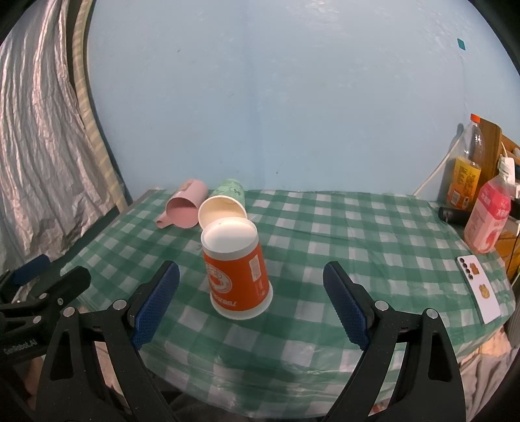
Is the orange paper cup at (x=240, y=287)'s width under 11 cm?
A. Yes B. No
A.
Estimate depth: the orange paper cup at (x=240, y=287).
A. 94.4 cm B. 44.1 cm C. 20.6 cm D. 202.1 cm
C.
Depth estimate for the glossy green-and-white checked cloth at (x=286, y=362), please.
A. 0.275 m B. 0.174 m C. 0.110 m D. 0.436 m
B.
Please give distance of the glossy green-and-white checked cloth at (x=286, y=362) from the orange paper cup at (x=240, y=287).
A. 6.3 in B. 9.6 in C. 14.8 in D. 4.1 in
D.
